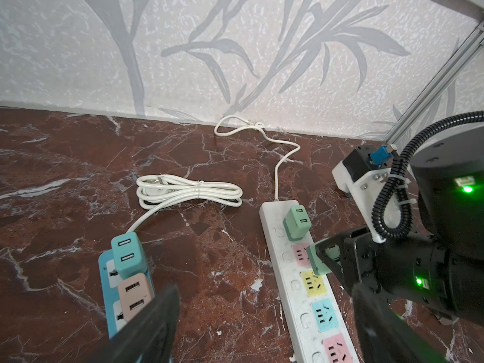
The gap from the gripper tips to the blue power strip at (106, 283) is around 258 millimetres.
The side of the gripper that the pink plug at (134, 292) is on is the left.
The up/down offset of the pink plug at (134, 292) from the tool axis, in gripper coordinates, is 106 millimetres down.
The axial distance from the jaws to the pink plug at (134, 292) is 82 millimetres.
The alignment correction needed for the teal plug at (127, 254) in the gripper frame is 156 millimetres to the left and 87 millimetres down.
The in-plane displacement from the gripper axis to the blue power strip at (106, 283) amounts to 194 millimetres to the left and 129 millimetres down.
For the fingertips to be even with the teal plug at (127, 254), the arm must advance 113 millimetres.
